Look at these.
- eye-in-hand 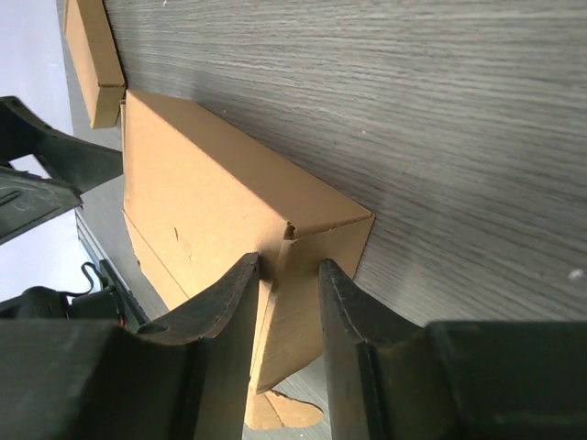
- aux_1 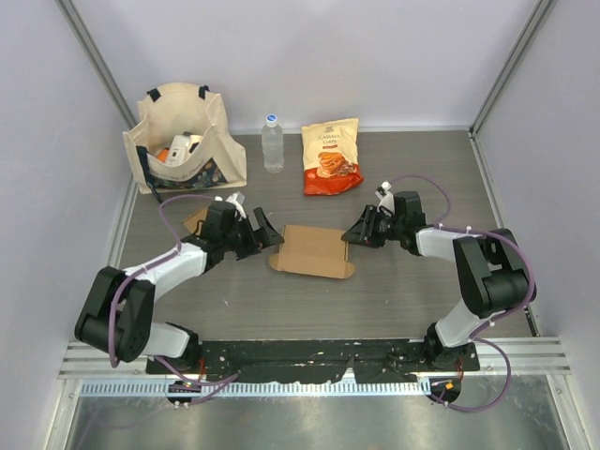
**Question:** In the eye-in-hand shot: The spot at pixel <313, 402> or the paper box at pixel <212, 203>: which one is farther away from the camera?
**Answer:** spot at pixel <313, 402>

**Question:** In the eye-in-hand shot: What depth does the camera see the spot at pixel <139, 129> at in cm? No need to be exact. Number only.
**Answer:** 22

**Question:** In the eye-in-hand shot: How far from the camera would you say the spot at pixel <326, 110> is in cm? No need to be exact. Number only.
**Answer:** 17

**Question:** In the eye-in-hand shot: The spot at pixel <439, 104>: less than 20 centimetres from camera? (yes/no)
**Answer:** Yes

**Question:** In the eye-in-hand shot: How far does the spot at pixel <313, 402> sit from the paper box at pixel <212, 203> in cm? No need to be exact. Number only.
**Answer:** 14

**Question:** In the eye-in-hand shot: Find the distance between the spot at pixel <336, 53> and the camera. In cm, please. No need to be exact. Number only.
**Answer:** 16

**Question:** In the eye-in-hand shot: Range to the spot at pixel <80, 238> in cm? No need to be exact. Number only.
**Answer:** 77

